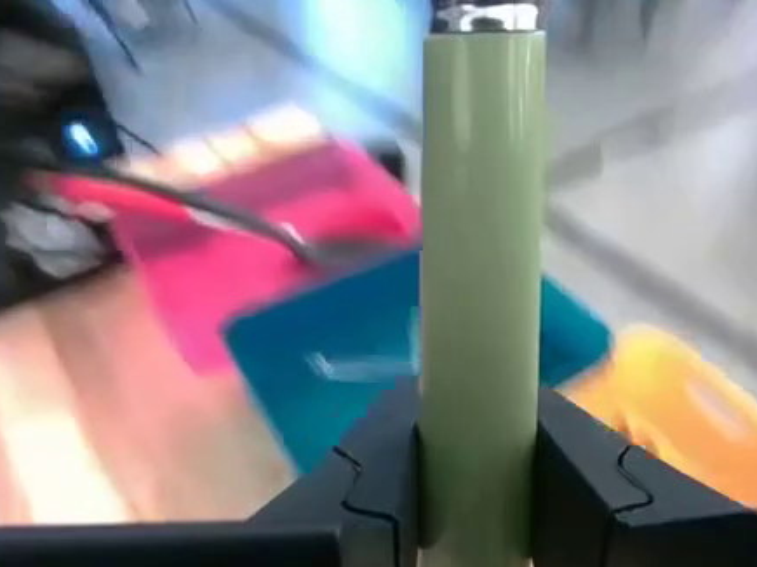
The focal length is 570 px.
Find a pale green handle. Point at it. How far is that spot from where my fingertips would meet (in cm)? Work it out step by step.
Where the fingertips would meet: at (474, 405), depth ≈ 10.9 cm
Pale green handle: at (482, 75), depth ≈ 7.2 cm
Forward = object depth − fingertip depth = 7.2 − 10.9 = -3.7 cm
Right of the fingertips ≈ -0.3 cm
Down from the fingertips ≈ -4.8 cm
Distance = √(forward² + right² + down²) = √((-3.7)² + (-0.3)² + (-4.8)²) = 6.1 cm
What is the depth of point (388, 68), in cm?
293.2
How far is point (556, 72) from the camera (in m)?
2.970
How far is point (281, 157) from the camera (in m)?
0.607
